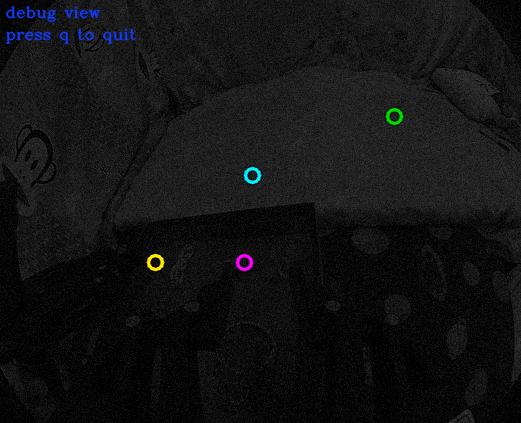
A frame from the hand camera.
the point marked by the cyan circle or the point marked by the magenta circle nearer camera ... point marked by the magenta circle
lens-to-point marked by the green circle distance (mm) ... 373
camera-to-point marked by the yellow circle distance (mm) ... 272
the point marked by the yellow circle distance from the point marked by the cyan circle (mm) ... 201
